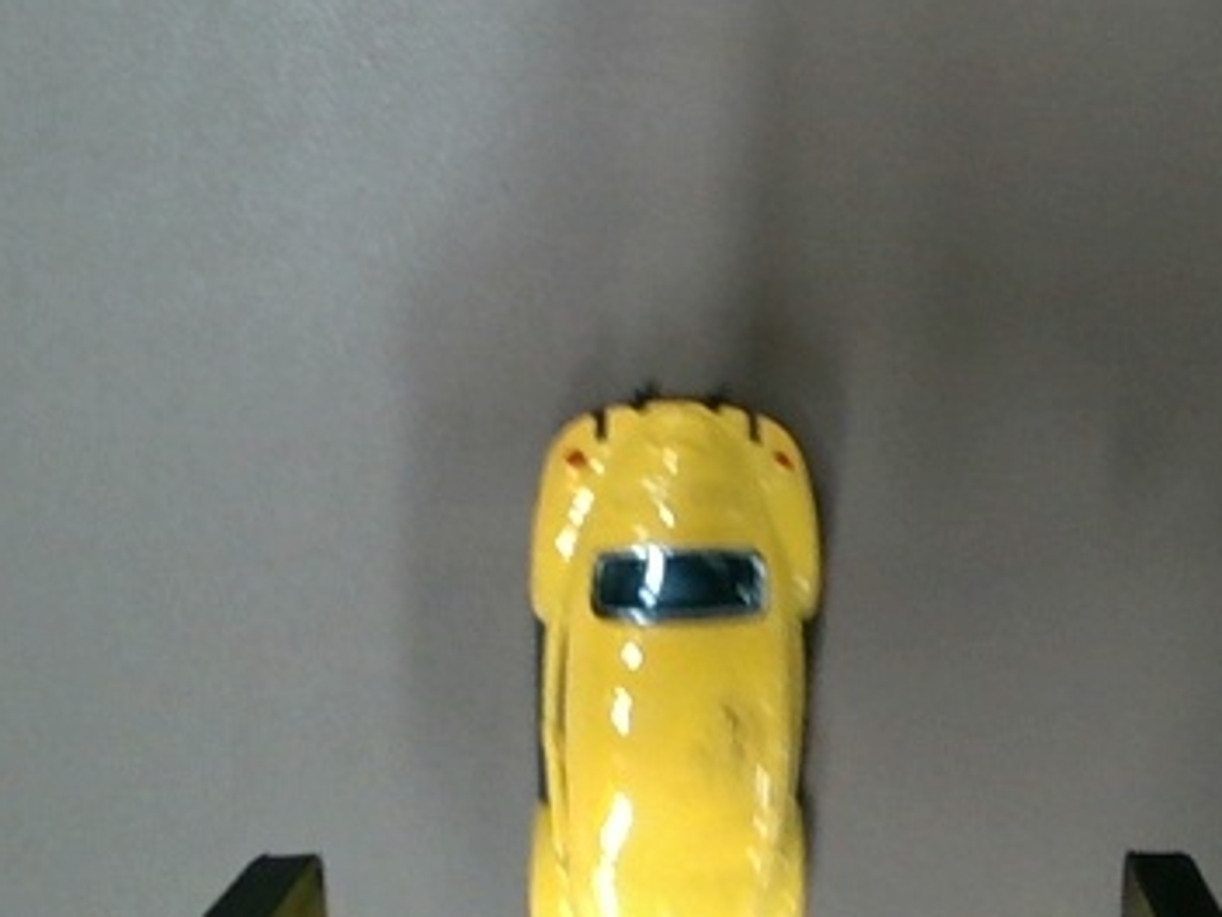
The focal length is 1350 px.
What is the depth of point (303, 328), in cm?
21.4
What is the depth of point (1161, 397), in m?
0.233
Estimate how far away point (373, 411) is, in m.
0.219
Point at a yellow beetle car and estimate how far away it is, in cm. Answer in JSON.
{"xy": [675, 529], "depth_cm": 19.7}
